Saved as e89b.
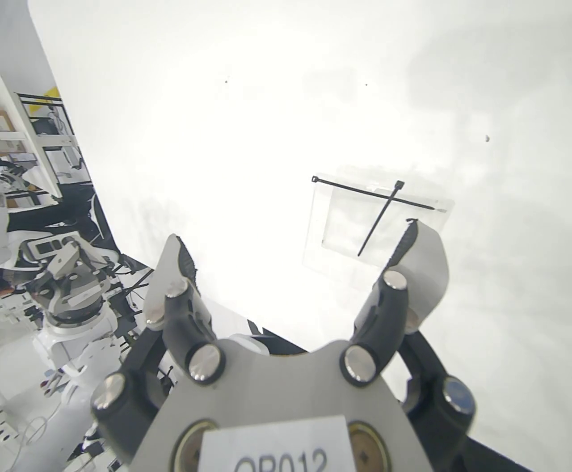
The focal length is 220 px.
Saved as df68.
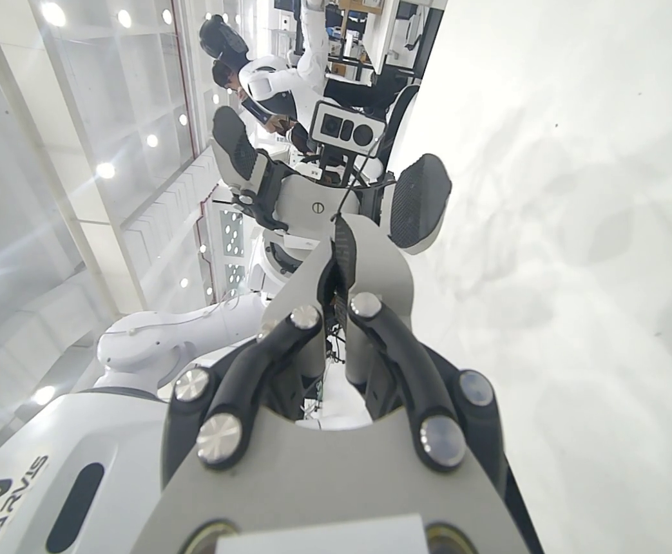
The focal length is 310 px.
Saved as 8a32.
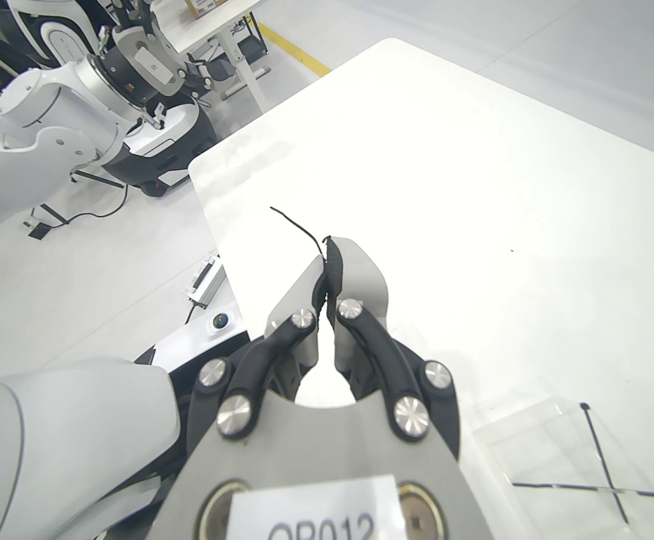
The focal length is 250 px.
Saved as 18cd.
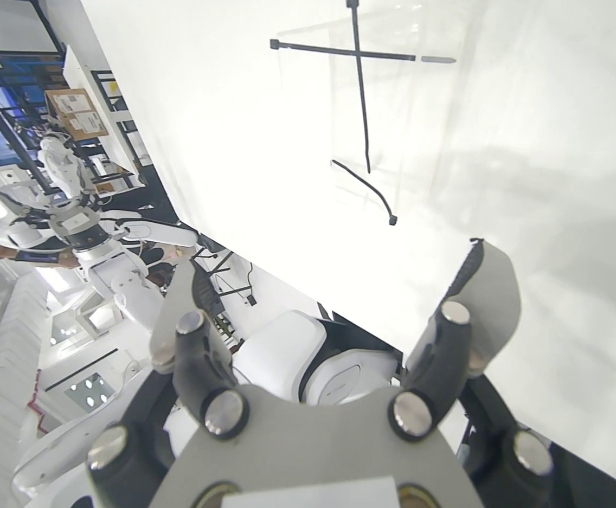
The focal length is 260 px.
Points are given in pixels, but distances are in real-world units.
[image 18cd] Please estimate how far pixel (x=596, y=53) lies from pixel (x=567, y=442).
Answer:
23.3 centimetres
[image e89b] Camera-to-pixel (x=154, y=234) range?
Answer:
45.4 centimetres
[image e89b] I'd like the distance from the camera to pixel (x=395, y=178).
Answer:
17.1 centimetres
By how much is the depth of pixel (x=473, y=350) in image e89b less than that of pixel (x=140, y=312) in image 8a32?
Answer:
115.6 centimetres
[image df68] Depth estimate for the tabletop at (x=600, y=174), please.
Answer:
16.0 centimetres
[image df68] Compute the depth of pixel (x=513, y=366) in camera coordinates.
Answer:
22.3 centimetres
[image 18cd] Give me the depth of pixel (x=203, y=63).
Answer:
28.6 centimetres
